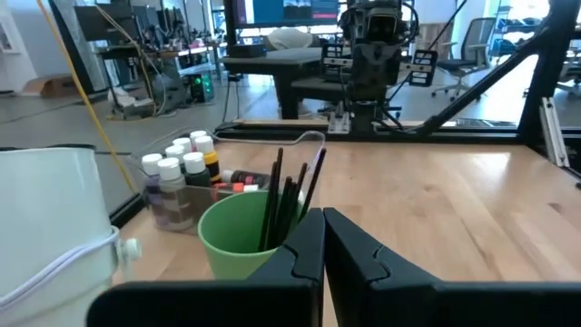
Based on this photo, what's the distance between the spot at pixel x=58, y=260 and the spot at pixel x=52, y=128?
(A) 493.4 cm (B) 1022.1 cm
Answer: (A)
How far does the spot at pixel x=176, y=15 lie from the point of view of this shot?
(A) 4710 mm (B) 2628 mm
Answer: (A)
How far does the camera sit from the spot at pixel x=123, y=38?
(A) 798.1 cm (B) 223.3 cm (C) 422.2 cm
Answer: (C)
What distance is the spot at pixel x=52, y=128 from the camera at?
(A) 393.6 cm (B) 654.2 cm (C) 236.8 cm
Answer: (A)
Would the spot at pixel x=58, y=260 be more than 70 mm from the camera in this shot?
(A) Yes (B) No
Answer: (A)
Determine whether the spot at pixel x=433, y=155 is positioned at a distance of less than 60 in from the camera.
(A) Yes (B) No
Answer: (A)
